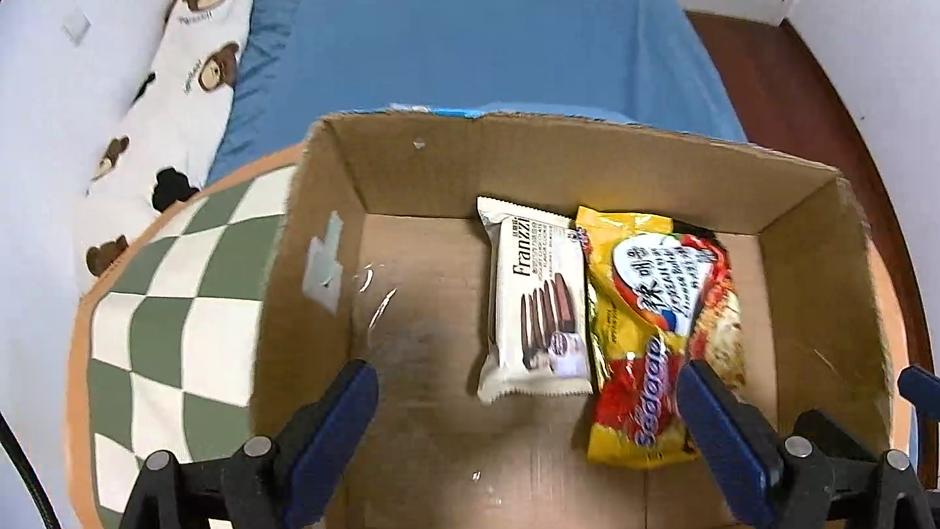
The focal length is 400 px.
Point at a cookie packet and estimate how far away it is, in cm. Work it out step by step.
Pixel: (539, 329)
Endpoints: (534, 209), (534, 393)
Size in the image = 393 - 209 = 184 px
Actual size ~ 11.2 cm
Depth = focal length * actual size / size in the image = 400 * 11.2 / 184 = 24.3 cm
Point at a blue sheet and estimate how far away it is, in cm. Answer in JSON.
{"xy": [546, 16], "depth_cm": 84.7}
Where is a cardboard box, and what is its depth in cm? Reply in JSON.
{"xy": [484, 520], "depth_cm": 20.9}
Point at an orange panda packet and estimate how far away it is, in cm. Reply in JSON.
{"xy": [662, 299], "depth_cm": 23.2}
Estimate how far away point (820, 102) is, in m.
1.471
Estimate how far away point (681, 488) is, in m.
0.226
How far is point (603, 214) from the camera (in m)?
0.263
